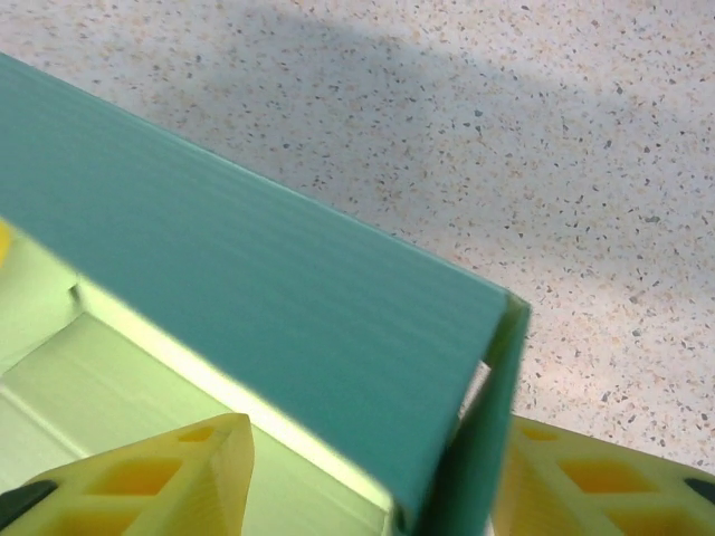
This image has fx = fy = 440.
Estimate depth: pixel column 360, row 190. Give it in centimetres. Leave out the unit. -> 24.5
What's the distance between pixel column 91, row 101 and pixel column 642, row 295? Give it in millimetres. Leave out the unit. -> 249
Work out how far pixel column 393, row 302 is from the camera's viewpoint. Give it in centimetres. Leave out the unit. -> 6.4
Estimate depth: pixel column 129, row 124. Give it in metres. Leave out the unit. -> 0.088
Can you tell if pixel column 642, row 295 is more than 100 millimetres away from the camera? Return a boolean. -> true
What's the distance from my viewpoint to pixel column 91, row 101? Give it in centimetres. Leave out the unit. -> 9.3
